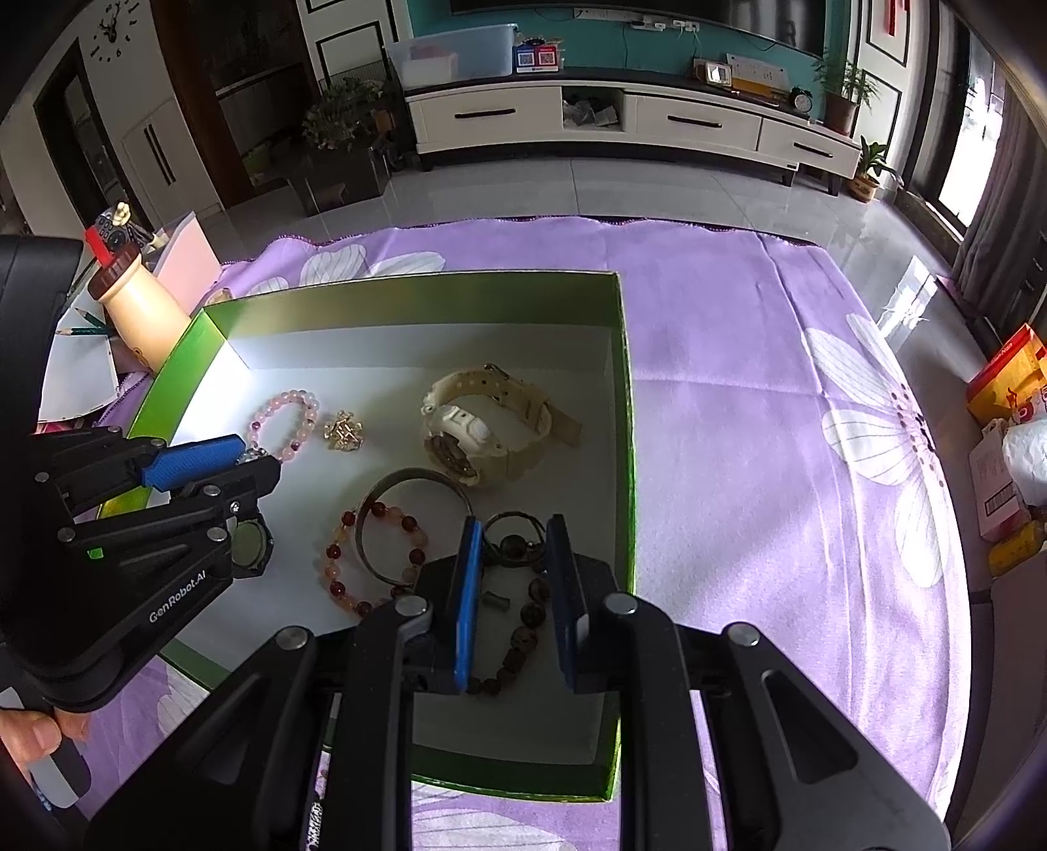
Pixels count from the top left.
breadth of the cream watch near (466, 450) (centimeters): 6.7
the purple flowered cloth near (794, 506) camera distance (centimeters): 18.0
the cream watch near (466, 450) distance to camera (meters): 0.175
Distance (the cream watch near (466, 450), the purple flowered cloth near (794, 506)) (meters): 0.177
